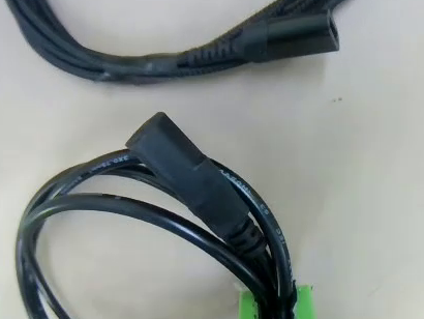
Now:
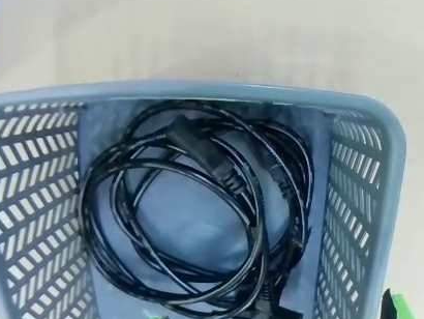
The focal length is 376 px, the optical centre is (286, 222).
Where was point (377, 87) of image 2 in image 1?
out of view
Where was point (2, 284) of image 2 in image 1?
out of view
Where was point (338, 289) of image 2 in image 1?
out of view
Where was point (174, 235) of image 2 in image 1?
out of view
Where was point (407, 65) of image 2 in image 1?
out of view
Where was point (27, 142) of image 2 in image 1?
out of view
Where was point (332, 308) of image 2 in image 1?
out of view
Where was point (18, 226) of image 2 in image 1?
out of view
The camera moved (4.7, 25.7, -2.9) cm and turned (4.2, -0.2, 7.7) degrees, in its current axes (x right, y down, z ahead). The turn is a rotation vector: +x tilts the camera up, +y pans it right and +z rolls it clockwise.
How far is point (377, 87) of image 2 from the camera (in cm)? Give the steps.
Match in image 1: out of view, so can't triangulate
Estimated depth ≈ 26.9 cm
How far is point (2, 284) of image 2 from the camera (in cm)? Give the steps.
Match in image 1: out of view, so can't triangulate
Estimated depth ≈ 17.8 cm
